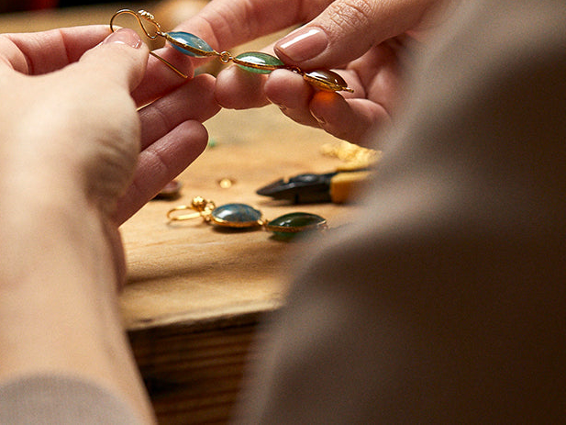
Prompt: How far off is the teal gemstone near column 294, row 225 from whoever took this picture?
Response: 22.0 inches

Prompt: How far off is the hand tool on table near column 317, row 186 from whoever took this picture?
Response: 23.8 inches

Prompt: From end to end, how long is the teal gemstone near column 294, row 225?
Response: 0.9 inches

